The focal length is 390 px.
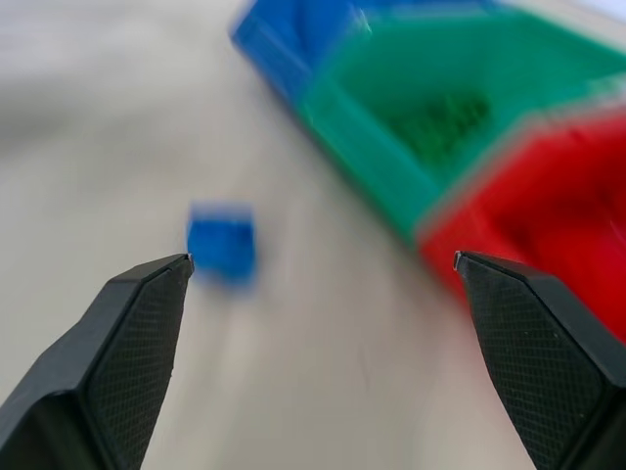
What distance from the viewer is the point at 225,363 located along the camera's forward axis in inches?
6.40

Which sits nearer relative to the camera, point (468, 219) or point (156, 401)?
point (156, 401)

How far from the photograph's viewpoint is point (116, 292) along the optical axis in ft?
0.23

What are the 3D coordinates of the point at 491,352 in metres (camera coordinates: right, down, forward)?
(0.040, 0.026, 0.084)

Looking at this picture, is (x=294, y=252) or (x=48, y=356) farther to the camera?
(x=294, y=252)

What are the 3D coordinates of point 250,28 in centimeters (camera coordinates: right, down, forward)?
(-4.1, -14.6, 27.4)

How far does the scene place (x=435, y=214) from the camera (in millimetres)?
173

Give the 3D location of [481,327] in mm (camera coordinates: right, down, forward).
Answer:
(41, 22, 90)

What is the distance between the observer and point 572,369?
60 millimetres

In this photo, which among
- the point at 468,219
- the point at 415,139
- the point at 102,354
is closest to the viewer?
the point at 102,354

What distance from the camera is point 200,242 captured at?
6.81 inches

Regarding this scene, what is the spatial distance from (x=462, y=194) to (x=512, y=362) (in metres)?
0.10

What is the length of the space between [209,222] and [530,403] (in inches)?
5.57

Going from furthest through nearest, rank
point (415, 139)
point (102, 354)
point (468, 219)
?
point (415, 139), point (468, 219), point (102, 354)

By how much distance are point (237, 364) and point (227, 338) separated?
1.3 centimetres

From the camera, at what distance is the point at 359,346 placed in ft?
0.57

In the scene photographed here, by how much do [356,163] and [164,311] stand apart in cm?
15.1

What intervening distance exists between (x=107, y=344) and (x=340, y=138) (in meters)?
0.18

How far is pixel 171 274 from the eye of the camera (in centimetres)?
8.7

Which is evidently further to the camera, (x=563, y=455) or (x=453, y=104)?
(x=453, y=104)

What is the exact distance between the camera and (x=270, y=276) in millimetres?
191

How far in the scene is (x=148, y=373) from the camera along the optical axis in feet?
0.24
